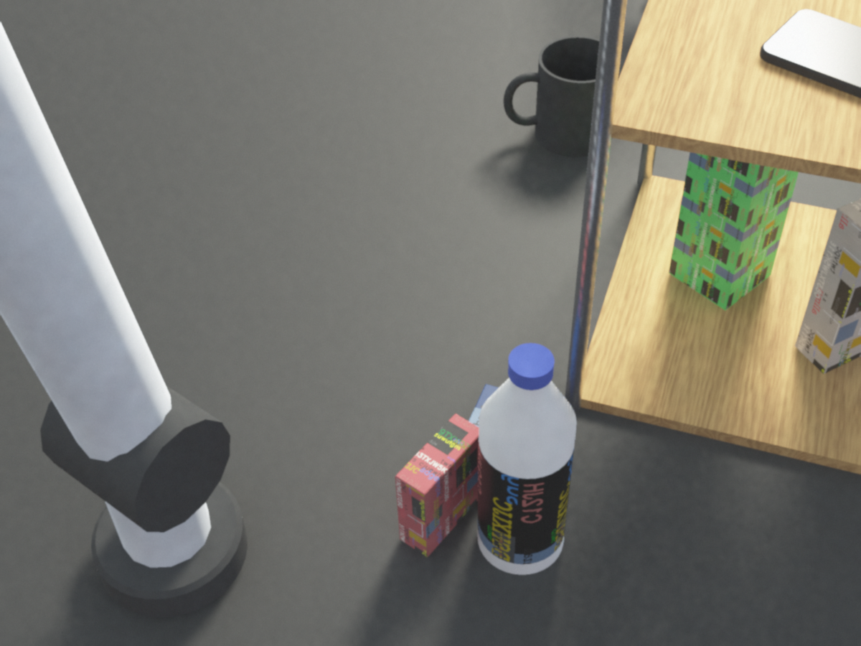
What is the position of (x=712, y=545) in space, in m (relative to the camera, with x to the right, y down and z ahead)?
(0.221, 0.174, 0.908)

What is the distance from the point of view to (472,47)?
1.382m

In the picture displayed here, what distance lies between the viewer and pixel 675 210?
1.158 m

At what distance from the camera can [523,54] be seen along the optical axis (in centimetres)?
137.0

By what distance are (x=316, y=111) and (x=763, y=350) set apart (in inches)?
22.37

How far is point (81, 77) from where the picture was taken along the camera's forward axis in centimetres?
135.9

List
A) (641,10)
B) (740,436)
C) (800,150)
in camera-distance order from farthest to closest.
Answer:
(641,10)
(740,436)
(800,150)

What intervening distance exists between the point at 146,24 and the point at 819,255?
0.848 metres

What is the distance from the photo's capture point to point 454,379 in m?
1.029

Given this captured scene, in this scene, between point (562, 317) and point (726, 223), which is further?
point (562, 317)

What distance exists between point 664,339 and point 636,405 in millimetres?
82

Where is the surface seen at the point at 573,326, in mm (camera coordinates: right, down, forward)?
(115, 3, 928)

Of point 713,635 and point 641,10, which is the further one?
point 641,10

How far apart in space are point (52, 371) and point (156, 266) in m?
0.460

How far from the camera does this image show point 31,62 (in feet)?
4.535

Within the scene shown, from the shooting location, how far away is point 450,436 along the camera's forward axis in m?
0.878

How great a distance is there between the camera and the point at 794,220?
1144mm
